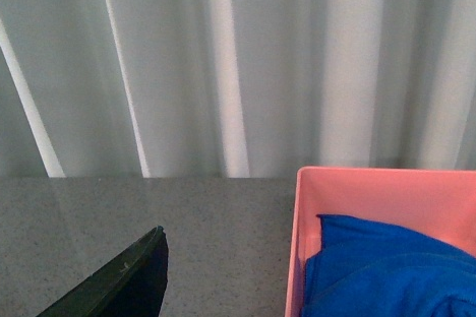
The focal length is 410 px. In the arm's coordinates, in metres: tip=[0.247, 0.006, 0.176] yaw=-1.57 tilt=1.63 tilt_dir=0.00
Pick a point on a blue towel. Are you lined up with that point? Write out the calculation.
Blue towel: pixel (408, 308)
Spot straight below the gripper: below the image
Offset right in the image ~ 0.092 m
Offset up in the image ~ 0.191 m
Image right, in the arm's axes = (cos(yaw), sin(yaw)) = (cos(-1.57), sin(-1.57)) = (0.001, -1.000)
Image up, in the arm's axes = (-sin(yaw), cos(yaw)) = (1.000, 0.001)
Move = offset right * image right + offset up * image up = 0.092 * (0.001, -1.000) + 0.191 * (1.000, 0.001) = (0.191, -0.092) m
Target = tip + move = (0.247, 0.006) + (0.191, -0.092) = (0.438, -0.086) m
Distance to move = sqrt(0.191**2 + (-0.092)**2) = 0.212 m
Lined up (within 0.02 m)? 0.212 >= 0.02, so no
